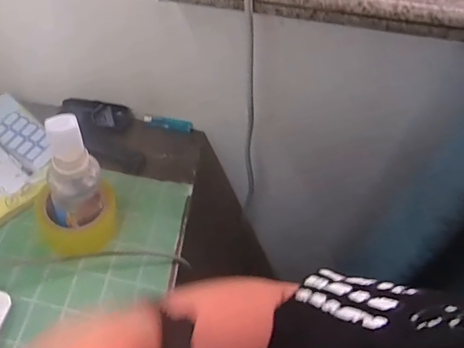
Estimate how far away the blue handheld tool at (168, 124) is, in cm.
70.6
